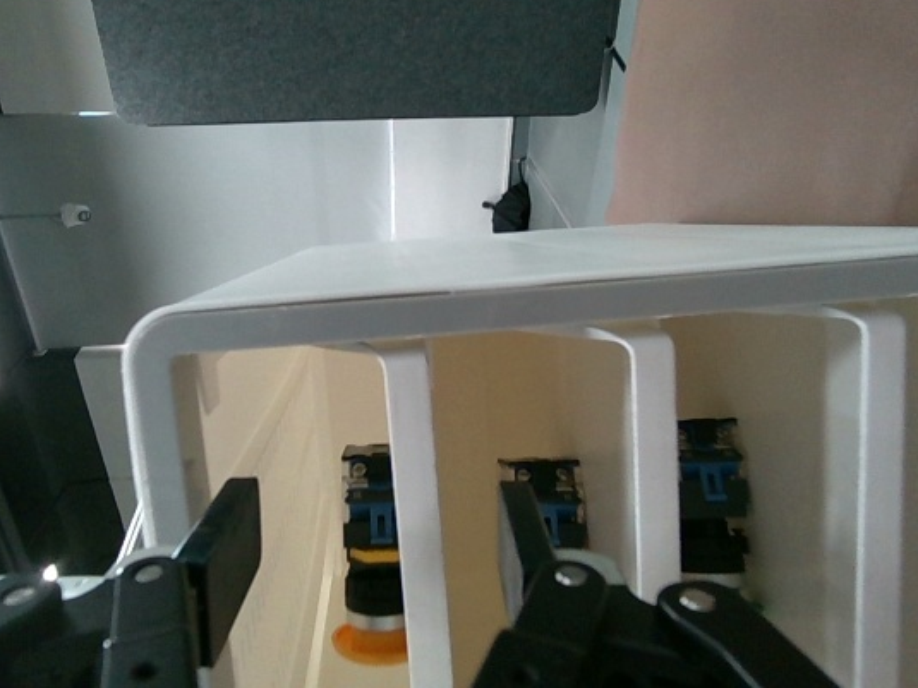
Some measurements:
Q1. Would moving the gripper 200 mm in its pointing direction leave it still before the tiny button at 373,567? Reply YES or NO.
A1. NO

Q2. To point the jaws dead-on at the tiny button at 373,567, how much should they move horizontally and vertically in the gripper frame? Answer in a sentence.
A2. Go 6 mm to the left and 50 mm down.

